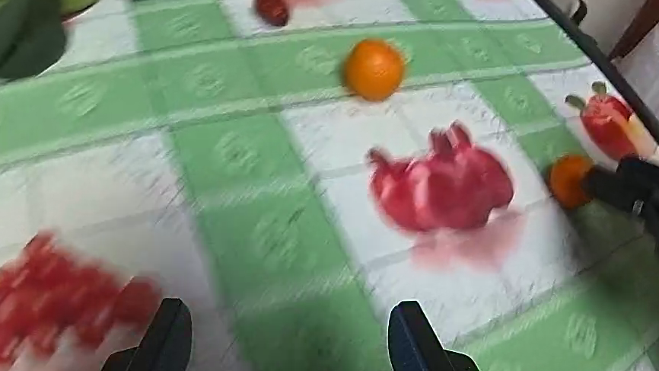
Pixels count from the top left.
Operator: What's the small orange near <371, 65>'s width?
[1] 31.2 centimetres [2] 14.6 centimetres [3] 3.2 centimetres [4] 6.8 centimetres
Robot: [3] 3.2 centimetres
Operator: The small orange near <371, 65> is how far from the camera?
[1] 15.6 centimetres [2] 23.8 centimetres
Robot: [2] 23.8 centimetres
